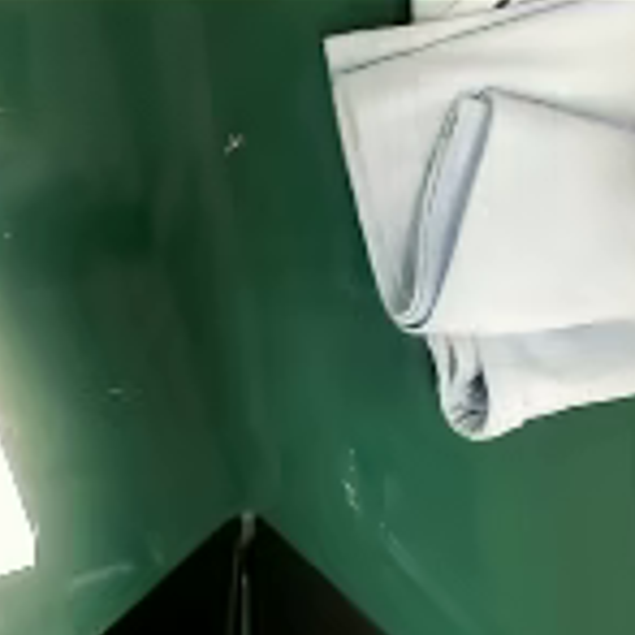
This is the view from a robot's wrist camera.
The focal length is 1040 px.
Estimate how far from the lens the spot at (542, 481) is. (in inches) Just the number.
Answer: 15.8
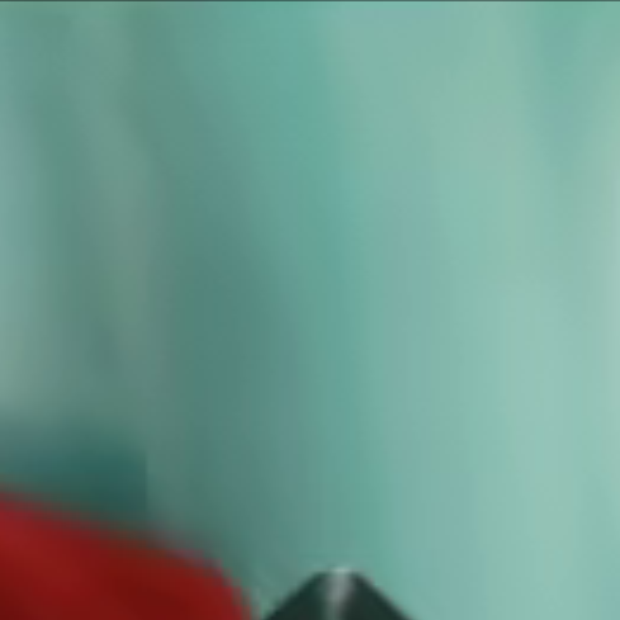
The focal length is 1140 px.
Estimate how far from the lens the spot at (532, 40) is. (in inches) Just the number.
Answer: 13.7
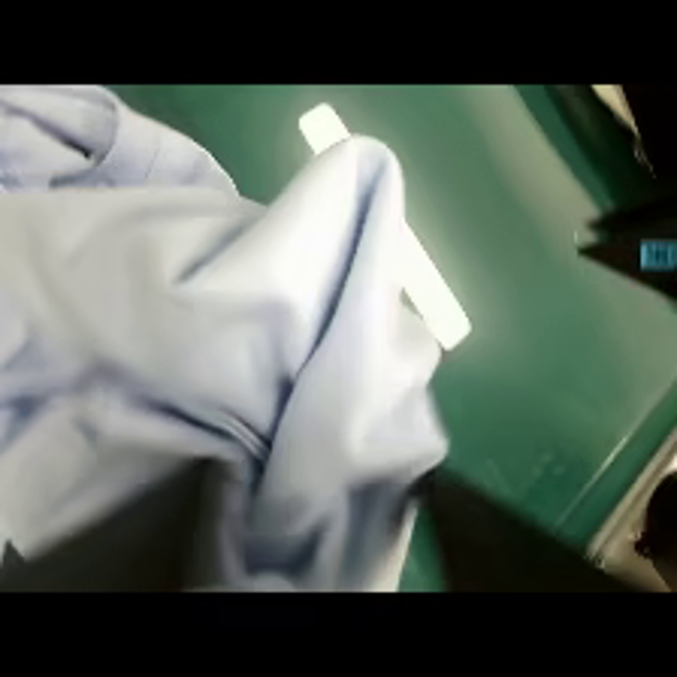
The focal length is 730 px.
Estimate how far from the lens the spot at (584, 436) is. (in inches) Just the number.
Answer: 22.1
